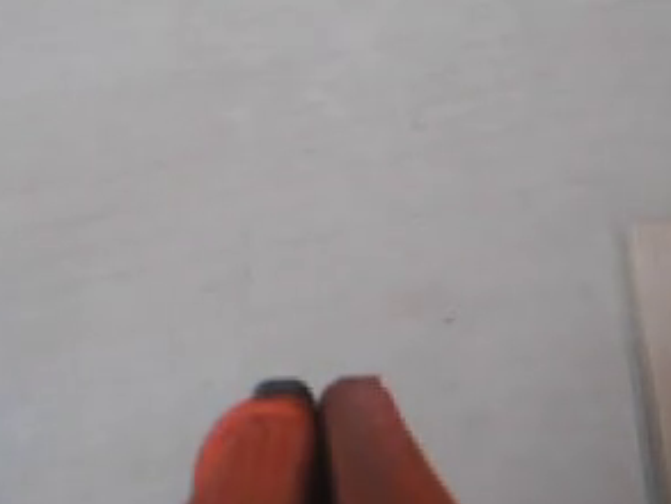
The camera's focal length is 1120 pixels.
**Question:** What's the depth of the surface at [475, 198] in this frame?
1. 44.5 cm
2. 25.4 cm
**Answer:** 2

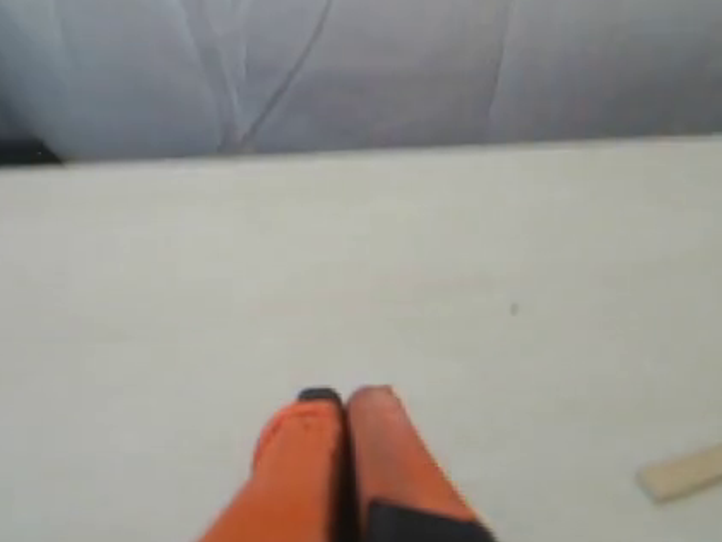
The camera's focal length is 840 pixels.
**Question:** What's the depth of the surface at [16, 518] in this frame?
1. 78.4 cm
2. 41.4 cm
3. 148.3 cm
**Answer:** 2

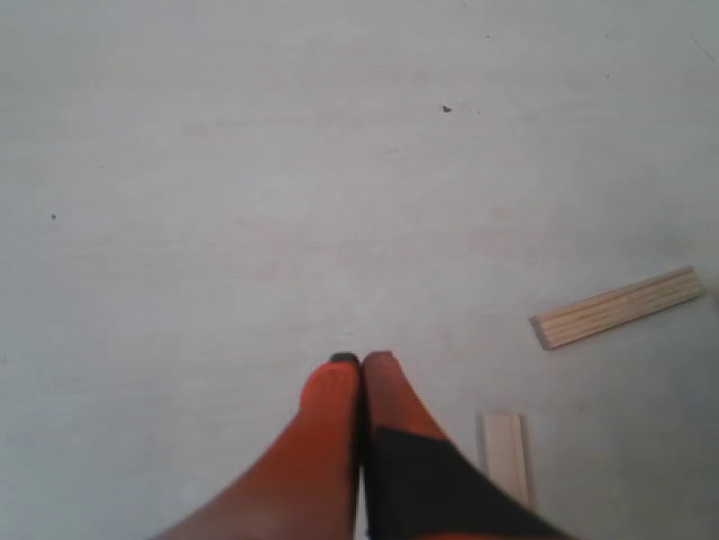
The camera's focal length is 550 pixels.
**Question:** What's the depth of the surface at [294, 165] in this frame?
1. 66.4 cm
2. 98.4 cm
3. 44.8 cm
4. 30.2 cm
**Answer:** 4

